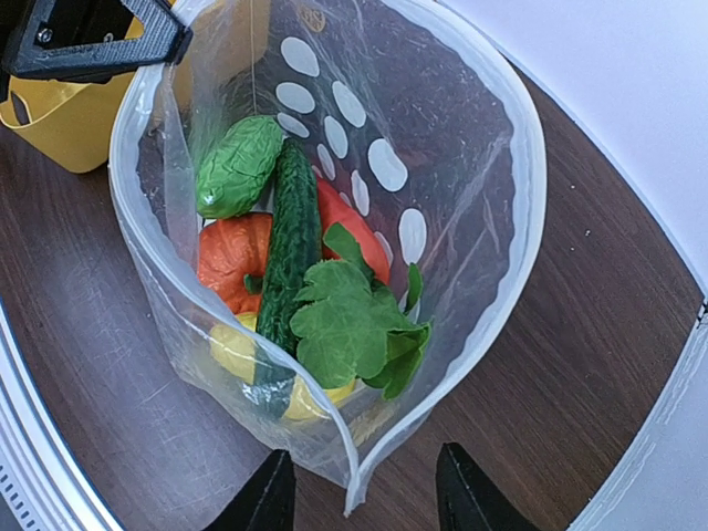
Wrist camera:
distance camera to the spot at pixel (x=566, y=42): 38.5 centimeters.
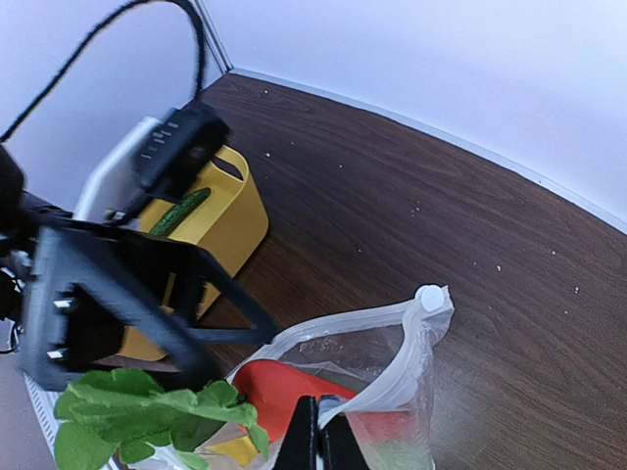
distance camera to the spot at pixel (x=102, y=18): 52.7 centimeters.
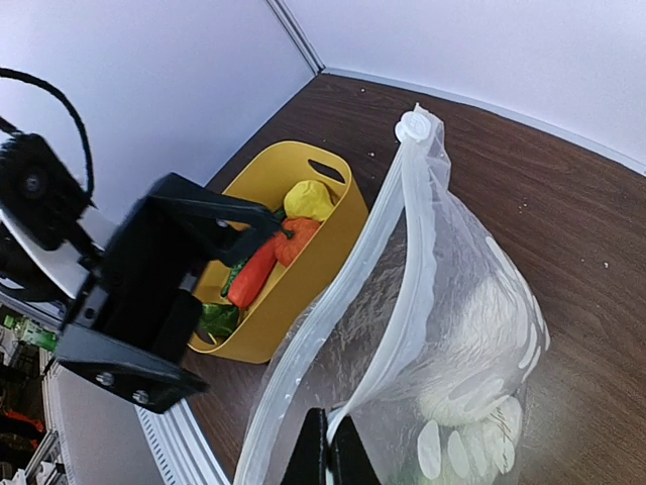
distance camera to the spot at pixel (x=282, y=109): 81.1 centimeters.
